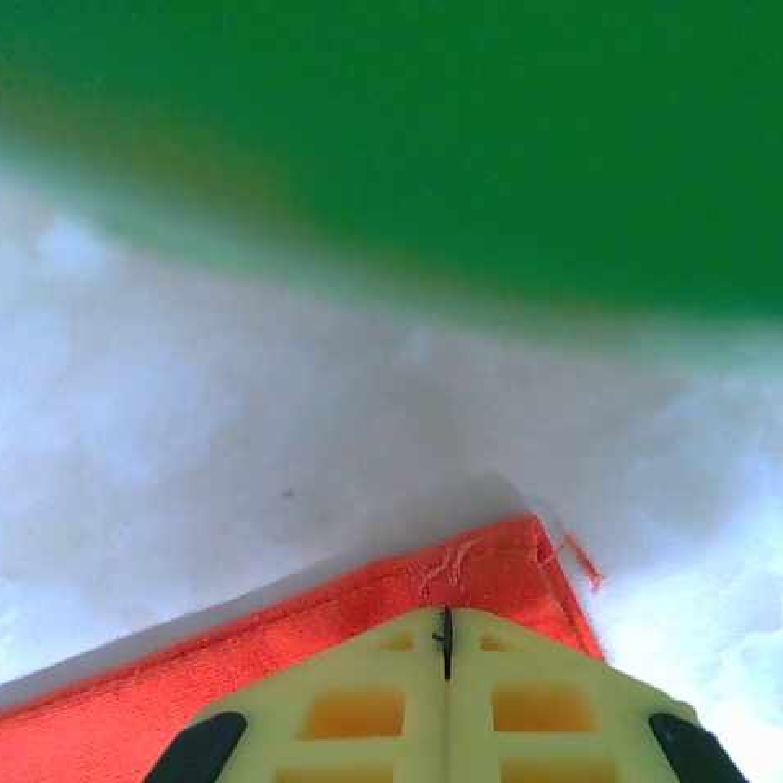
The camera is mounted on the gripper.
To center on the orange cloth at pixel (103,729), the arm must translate left.
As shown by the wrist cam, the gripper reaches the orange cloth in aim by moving down.
